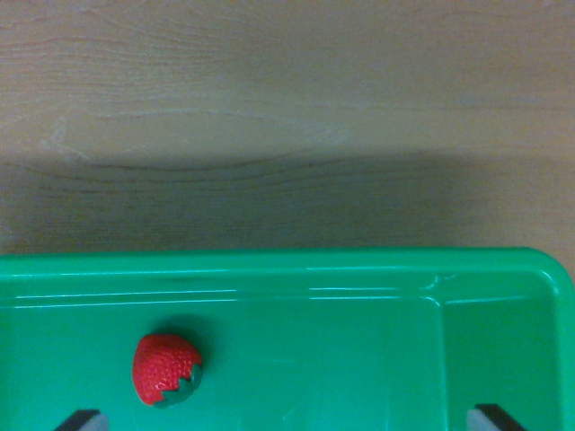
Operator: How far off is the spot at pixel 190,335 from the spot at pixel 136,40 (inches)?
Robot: Estimated: 8.6 in.
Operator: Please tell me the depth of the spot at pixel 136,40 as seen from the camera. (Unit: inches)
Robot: About 15.9 in from the camera.
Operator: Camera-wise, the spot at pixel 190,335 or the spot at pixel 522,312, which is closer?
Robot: The spot at pixel 522,312 is closest.
